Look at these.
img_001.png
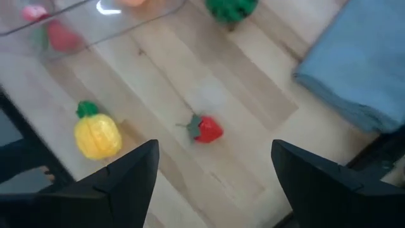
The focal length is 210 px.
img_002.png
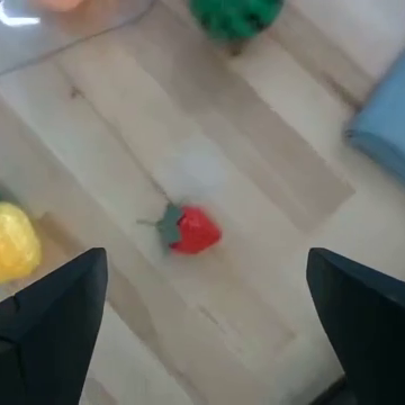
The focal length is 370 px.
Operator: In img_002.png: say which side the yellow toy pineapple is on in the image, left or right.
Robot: Left.
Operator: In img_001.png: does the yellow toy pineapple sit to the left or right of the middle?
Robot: Left.
